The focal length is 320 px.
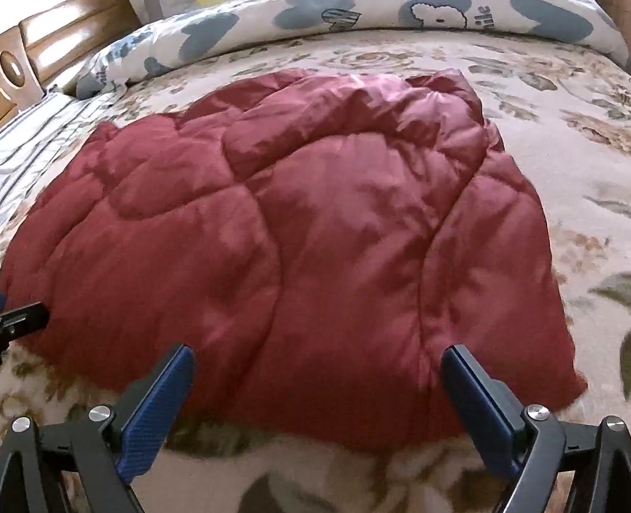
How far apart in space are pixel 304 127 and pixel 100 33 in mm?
1702

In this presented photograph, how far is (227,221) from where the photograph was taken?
15.7 cm

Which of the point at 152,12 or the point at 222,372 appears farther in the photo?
the point at 152,12

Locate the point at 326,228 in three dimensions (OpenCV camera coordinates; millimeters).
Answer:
(5, -13, 147)

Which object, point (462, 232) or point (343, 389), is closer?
point (343, 389)

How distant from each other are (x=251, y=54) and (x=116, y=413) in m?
0.921

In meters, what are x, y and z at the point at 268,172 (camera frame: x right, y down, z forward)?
(-0.027, -0.047, 0.176)

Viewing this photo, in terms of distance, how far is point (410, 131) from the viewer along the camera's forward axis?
189 mm

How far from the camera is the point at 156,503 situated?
13.6cm

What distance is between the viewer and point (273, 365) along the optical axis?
125mm

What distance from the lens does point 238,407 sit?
13.1cm

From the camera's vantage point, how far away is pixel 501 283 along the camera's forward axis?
0.422 feet

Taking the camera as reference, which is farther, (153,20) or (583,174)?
(153,20)

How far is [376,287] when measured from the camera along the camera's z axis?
0.132 m

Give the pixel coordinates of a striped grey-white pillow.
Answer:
(14, 156)

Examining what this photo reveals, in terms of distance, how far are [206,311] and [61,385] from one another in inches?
8.34

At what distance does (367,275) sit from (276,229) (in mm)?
49

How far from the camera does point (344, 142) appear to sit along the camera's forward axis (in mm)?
180
